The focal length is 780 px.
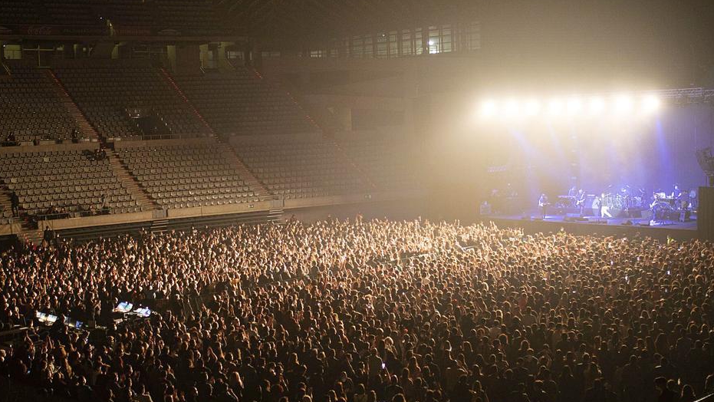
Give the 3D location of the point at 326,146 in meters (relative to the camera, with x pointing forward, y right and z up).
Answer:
(39.62, -1.58, 2.77)

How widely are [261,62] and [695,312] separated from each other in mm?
33295

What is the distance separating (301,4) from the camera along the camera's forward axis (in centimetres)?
4175

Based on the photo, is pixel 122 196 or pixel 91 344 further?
pixel 122 196

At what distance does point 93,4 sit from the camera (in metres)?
40.0

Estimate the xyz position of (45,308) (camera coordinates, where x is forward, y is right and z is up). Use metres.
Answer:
(18.12, -7.41, -2.55)

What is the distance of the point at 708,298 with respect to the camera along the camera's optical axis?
598 inches

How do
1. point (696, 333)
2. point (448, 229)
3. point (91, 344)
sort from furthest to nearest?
point (448, 229) → point (91, 344) → point (696, 333)

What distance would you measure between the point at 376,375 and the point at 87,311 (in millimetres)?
9178

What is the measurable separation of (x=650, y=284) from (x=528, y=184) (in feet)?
65.1

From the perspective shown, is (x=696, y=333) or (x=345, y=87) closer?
(x=696, y=333)

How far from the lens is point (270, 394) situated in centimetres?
1143

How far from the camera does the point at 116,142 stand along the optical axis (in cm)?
3453

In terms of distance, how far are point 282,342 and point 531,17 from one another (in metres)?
23.6

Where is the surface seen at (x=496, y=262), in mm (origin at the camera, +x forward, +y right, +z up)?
(19959, 3540, -1568)

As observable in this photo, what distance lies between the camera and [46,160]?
31.7 meters

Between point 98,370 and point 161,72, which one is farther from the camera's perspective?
point 161,72

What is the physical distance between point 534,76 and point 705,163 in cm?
721

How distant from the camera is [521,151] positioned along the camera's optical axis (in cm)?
3700

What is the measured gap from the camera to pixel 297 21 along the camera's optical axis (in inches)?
1722

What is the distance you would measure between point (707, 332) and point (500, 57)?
2151 cm

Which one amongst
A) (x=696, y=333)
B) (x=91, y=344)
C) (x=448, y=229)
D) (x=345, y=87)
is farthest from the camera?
(x=345, y=87)

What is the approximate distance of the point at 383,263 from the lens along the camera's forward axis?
22868 millimetres
